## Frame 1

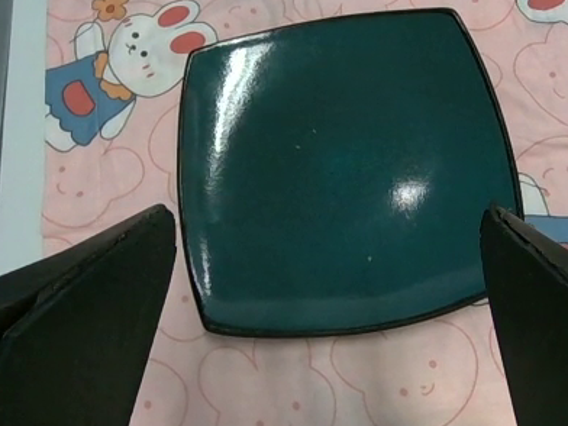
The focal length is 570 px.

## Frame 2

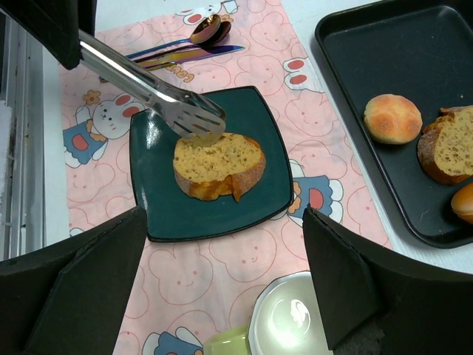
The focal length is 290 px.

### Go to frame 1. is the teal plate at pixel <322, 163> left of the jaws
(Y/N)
Y

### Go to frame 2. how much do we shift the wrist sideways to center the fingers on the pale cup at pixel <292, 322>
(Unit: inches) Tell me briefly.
Maybe 1.8 inches to the right.

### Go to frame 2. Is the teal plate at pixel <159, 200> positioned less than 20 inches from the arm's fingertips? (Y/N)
Y

